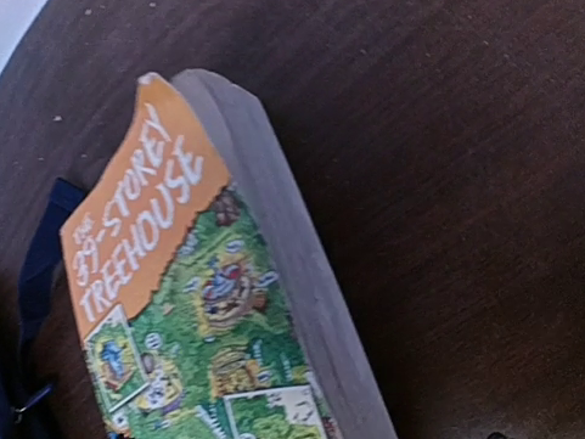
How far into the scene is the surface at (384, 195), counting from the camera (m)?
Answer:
0.146
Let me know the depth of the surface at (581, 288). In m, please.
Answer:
0.110
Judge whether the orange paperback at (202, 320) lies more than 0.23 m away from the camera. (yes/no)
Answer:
no
